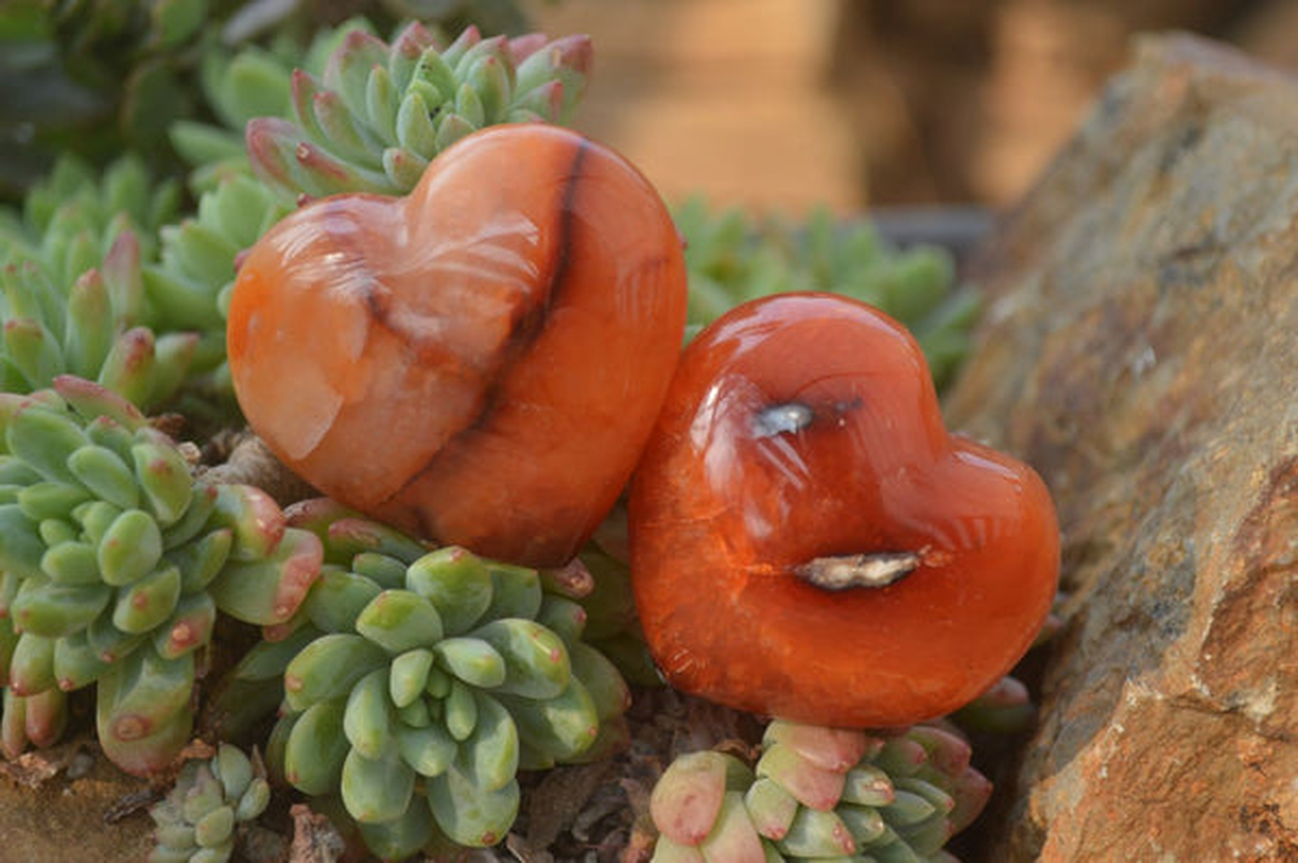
The true width of the polished carnelian heart near <470, 340> is 2 inches.
Tip to tip, the succulent rosette near <412, 107> measures about 2 inches.
The distance from the camera to the succulent rosette near <412, 107> is 12 inches.
The z-distance from the camera to the polished carnelian heart near <470, 340> is 11 inches.
